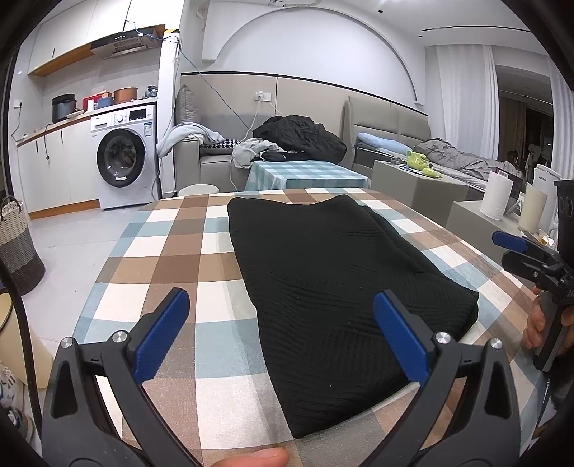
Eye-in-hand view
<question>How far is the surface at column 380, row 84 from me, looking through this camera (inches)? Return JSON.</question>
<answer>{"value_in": 112.7}</answer>
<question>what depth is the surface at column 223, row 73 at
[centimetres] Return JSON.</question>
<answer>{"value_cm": 219.6}</answer>
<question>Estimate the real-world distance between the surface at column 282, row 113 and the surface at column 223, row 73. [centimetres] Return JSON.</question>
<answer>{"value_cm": 95.2}</answer>
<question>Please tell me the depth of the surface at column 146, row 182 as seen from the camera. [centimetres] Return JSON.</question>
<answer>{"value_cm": 176.5}</answer>
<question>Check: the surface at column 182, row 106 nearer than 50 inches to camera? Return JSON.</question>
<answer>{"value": false}</answer>
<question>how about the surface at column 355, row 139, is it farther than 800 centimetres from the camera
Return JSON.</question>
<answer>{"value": false}</answer>
